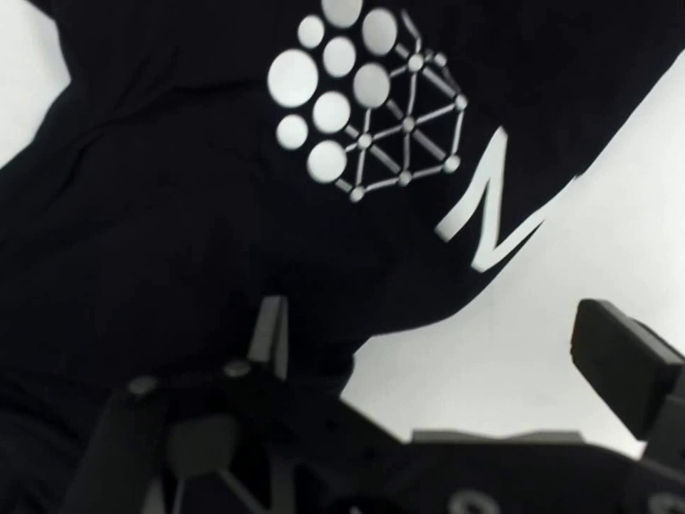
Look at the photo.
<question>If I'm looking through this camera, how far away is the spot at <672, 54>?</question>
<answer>About 26.2 centimeters</answer>
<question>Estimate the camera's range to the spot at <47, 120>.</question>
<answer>About 25.4 centimeters</answer>
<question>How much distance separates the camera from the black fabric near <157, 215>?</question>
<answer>About 25.5 centimeters</answer>
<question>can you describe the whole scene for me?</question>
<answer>a piece of black fabric, maybe a shirt, is spread over a plain white surface. it has a pale print made of round dots and a network of connected lines, with part of a letter next to it. dark gripper parts show along the bottom and right edges.</answer>
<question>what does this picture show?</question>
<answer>it shows black cloth with a white dot-and-line design lying on a white surface, seen from a camera by a dark gripper.</answer>
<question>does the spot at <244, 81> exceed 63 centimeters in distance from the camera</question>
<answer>No</answer>
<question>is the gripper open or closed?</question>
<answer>it looks open, with a wide gap between the dark parts on the left and right.</answer>
